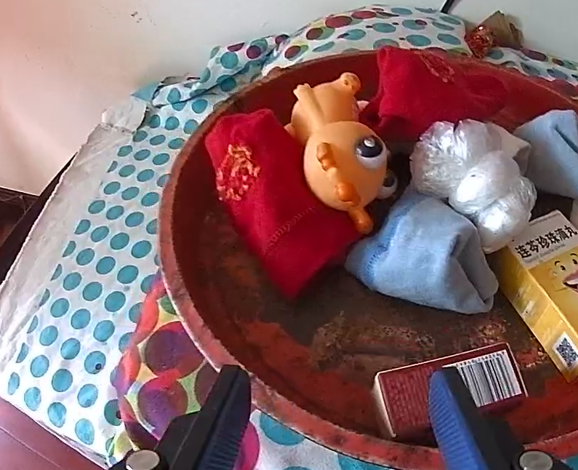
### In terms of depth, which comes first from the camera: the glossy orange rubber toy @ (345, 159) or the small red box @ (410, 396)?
the small red box

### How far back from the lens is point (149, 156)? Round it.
around 58 cm

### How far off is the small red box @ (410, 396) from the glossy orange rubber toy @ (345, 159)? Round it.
around 11 cm

